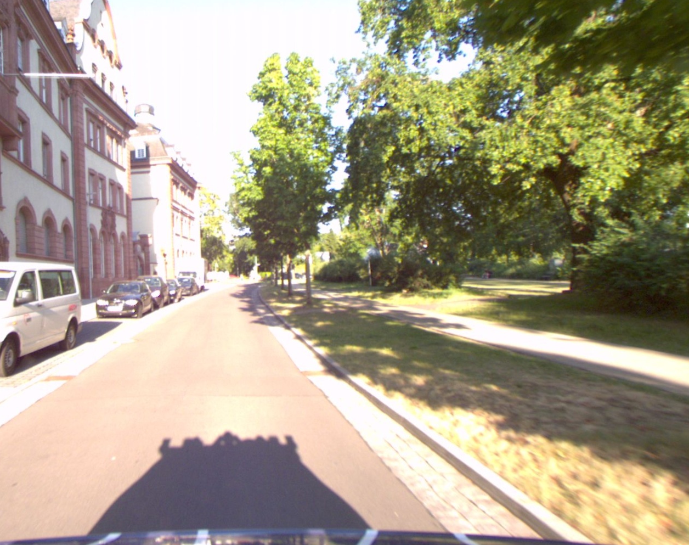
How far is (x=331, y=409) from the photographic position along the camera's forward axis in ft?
28.3

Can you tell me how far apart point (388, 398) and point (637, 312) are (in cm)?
631

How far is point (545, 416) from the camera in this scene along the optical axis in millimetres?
8070

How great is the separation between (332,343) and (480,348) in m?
4.13

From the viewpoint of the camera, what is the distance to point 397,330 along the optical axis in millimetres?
19578

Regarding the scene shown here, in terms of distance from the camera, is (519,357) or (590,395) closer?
(590,395)

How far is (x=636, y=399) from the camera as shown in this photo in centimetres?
915

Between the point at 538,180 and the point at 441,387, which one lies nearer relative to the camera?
the point at 441,387

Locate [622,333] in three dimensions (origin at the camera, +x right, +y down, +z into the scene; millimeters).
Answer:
(5609, 1335, 12910)

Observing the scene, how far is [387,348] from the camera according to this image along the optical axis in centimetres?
1479

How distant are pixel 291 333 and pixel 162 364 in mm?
9948

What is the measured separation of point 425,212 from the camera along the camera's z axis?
21.7 metres

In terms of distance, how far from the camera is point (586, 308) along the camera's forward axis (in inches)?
534

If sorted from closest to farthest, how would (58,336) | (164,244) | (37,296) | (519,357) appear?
(37,296), (58,336), (519,357), (164,244)

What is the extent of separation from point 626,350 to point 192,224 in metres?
63.6

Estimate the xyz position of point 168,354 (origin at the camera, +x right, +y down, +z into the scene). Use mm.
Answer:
(-3876, 1808, 10321)

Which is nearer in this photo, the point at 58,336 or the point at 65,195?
the point at 58,336

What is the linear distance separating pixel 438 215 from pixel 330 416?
15.9 metres

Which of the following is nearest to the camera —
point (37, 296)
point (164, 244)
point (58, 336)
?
point (37, 296)

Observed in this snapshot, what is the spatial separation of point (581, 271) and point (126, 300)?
578 inches

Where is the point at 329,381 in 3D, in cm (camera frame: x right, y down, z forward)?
(-45, 229, 1078)

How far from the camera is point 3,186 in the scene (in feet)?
56.6

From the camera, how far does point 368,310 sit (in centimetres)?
2851
